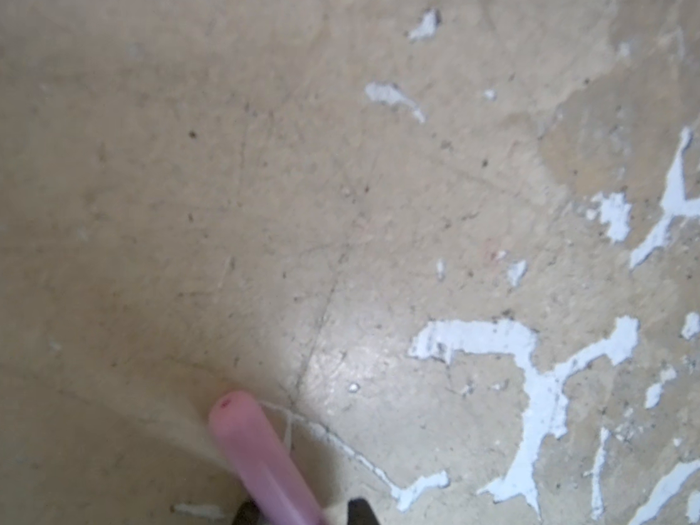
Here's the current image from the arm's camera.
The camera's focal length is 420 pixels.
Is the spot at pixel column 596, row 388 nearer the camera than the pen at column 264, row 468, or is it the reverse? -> the pen at column 264, row 468
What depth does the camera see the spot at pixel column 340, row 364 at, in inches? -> approximately 3.6 in
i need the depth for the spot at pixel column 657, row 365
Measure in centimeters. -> approximately 13.3 cm
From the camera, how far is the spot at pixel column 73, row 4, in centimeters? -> approximately 5.8 cm
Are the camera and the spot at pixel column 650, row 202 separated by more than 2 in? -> yep
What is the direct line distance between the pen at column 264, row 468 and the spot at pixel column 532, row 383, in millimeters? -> approximately 73 mm
